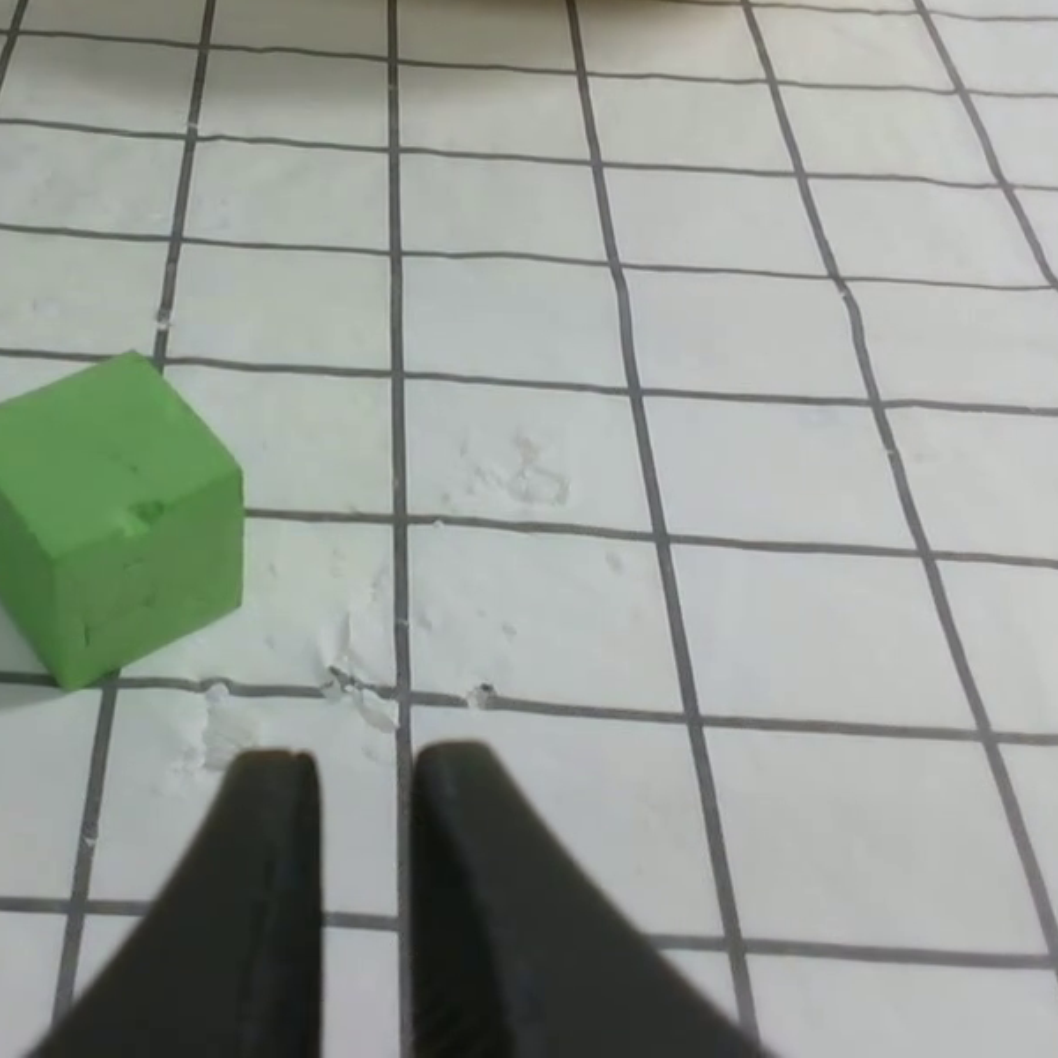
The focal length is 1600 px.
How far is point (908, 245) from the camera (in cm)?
36.0
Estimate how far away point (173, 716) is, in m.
0.259
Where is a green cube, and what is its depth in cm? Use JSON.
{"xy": [103, 517], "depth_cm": 24.2}
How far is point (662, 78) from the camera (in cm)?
40.7
